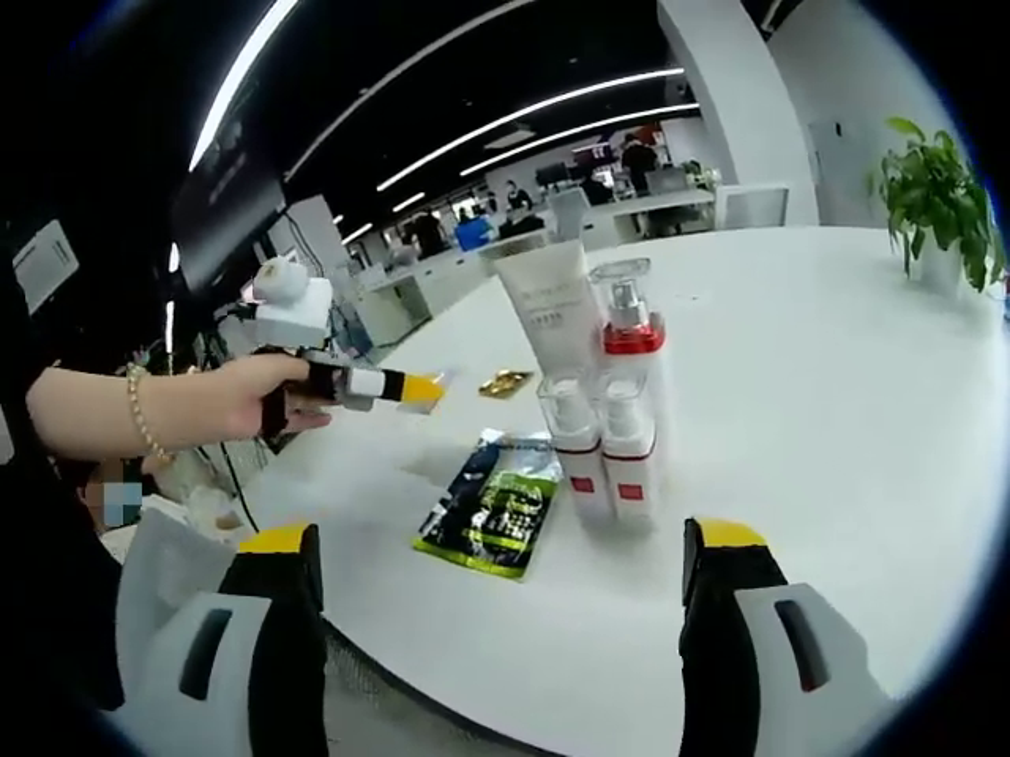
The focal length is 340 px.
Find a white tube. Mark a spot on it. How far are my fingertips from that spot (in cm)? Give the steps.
Where the fingertips would meet: at (527, 516), depth: about 12.8 cm
White tube: at (545, 279), depth: about 20.4 cm
Ahead = object depth - fingertip depth = 20.4 - 12.8 = 7.6 cm
Right of the fingertips: about 1.7 cm
Down from the fingertips: about -11.9 cm
Distance = sqrt(ahead^2 + right^2 + down^2) = sqrt(7.6^2 + 1.7^2 + (-11.9)^2) = 14.2 cm
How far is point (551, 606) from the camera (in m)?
0.184
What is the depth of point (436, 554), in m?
0.254
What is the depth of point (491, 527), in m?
0.259
